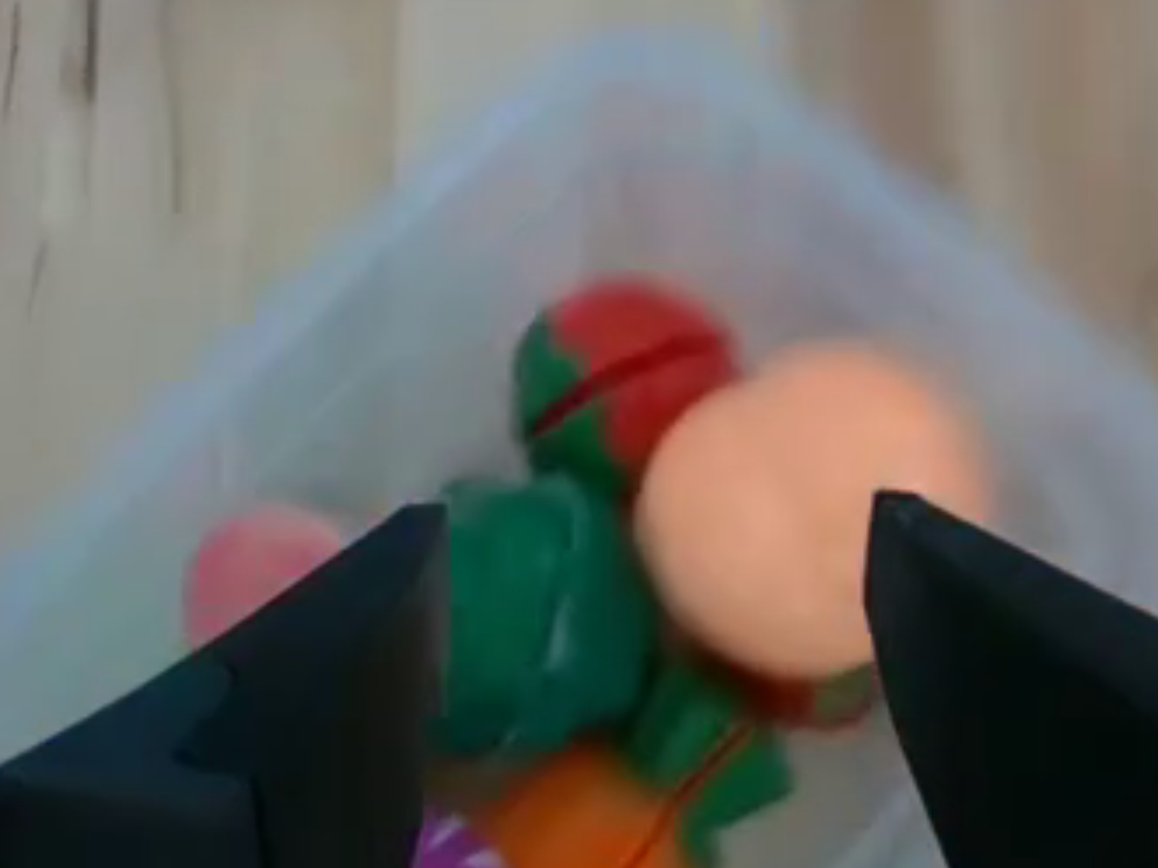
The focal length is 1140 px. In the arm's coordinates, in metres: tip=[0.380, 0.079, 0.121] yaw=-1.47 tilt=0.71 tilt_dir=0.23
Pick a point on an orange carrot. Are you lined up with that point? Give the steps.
Orange carrot: at (579, 866)
Spot straight below the gripper: (669, 636)
Offset right in the image ≈ -0.015 m
Offset up in the image ≈ -0.034 m
Image right, in the arm's axes = (cos(yaw), sin(yaw)) = (cos(-1.47), sin(-1.47)) = (0.101, -0.995)
Image up, in the arm's axes = (-sin(yaw), cos(yaw)) = (0.995, 0.101)
Move = offset right · image right + offset up · image up = -0.015 · (0.101, -0.995) + (-0.034) · (0.995, 0.101) = (-0.035, 0.011) m
Goal = tip + move = (0.380, 0.079) + (-0.035, 0.011) = (0.345, 0.090) m
Length of the move = √((-0.035)² + 0.011²) = 0.037 m
Lined up (within 0.02 m)? 0.037 ≥ 0.02, so no
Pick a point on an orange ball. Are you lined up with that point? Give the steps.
Orange ball: at (778, 512)
Spot straight below the gripper: (669, 636)
Offset right in the image ≈ 0.018 m
Offset up in the image ≈ 0.015 m
Image right, in the arm's axes = (cos(yaw), sin(yaw)) = (cos(-1.47), sin(-1.47)) = (0.101, -0.995)
Image up, in the arm's axes = (-sin(yaw), cos(yaw)) = (0.995, 0.101)
Move = offset right · image right + offset up · image up = 0.018 · (0.101, -0.995) + 0.015 · (0.995, 0.101) = (0.017, -0.016) m
Goal = tip + move = (0.380, 0.079) + (0.017, -0.016) = (0.397, 0.063) m
Length of the move = √(0.017² + (-0.016)²) = 0.023 m
Lined up (within 0.02 m)? 0.023 ≥ 0.02, so no
